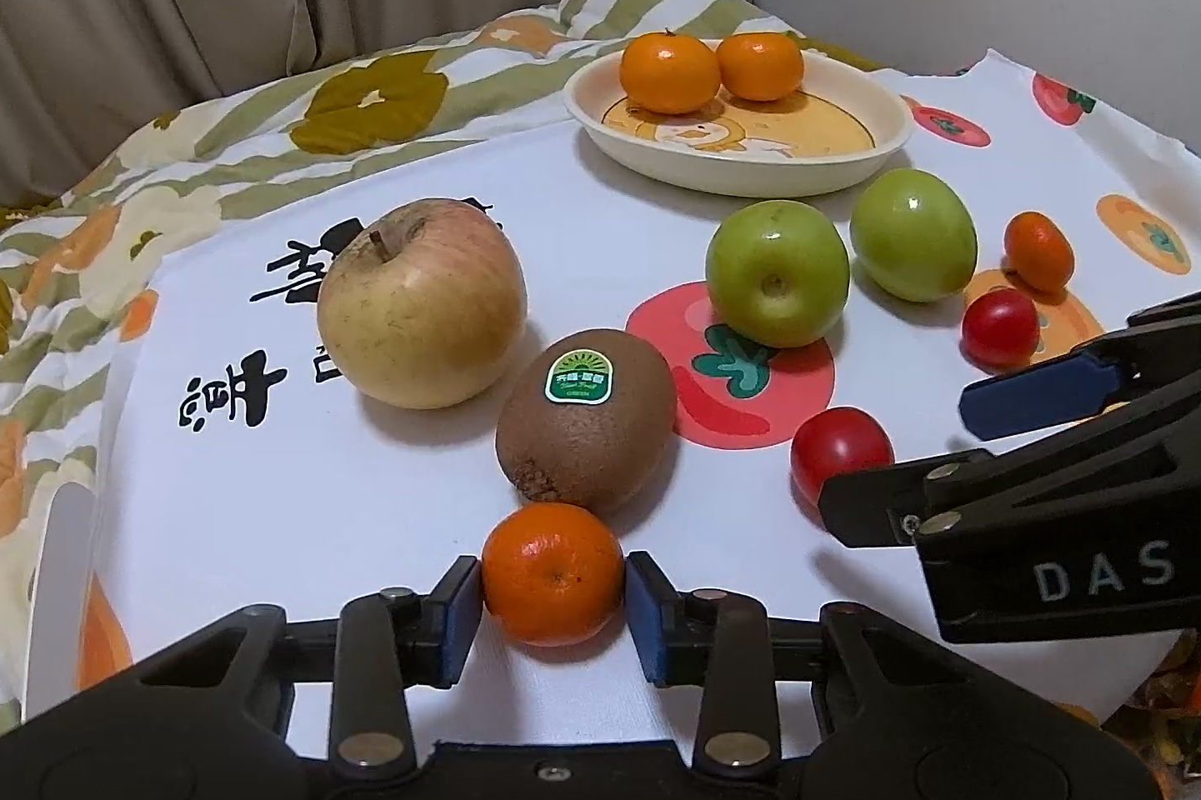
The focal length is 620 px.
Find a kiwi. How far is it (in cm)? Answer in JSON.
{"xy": [586, 418], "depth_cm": 16.3}
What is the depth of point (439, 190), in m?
0.324
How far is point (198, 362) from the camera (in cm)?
25.8
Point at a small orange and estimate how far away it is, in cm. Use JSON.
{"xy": [552, 572], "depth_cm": 13.9}
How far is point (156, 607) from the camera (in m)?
0.179
